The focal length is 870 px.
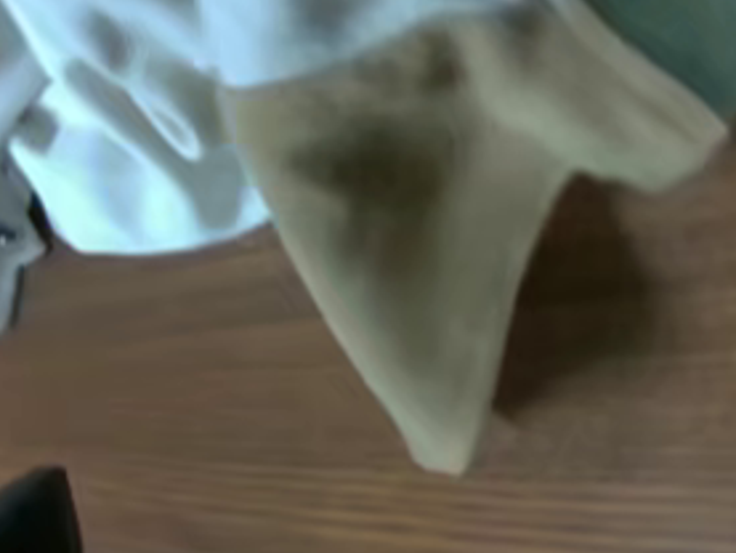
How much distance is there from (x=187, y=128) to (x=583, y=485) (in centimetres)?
11.3

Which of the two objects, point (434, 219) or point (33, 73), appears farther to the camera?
point (33, 73)

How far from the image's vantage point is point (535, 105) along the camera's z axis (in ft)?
0.35

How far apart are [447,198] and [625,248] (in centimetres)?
4.2

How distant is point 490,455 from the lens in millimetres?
200

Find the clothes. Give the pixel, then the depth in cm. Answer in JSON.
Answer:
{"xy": [394, 251], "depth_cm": 12.7}

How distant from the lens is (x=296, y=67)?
0.356ft

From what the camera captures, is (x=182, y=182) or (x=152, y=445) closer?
(x=182, y=182)

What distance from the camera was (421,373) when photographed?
137 mm

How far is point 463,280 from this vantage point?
13.0cm

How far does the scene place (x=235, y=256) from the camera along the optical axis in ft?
0.68

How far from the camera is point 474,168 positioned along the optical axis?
119mm

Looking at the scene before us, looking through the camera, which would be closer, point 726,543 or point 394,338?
point 394,338

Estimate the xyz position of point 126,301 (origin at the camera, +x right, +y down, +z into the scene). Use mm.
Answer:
(-66, 6, 246)

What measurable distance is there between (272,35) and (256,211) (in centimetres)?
6.9

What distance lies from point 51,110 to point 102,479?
187mm

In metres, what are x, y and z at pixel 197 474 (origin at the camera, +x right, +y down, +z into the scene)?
(-0.053, 0.062, 0.284)

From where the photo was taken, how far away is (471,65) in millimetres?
106
